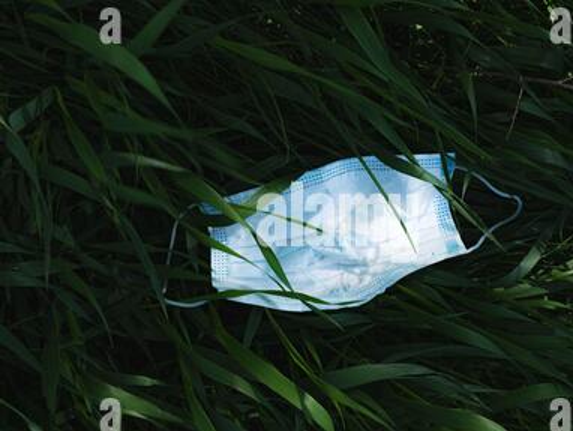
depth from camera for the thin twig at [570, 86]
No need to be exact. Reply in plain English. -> The distance from the camera to the thin twig at [570, 86] is 958 mm.
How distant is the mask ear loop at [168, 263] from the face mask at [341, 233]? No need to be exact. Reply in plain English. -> As the crow flies, the face mask at [341, 233] to the mask ear loop at [168, 263] is 122 mm.
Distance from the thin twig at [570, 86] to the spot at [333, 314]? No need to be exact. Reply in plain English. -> A string stretched from the spot at [333, 314] to the thin twig at [570, 86] would measure 226 mm.
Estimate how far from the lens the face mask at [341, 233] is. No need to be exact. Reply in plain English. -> The face mask at [341, 233] has a depth from the camera of 963 mm.
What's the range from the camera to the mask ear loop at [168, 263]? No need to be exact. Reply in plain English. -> The depth at the mask ear loop at [168, 263] is 926 mm.
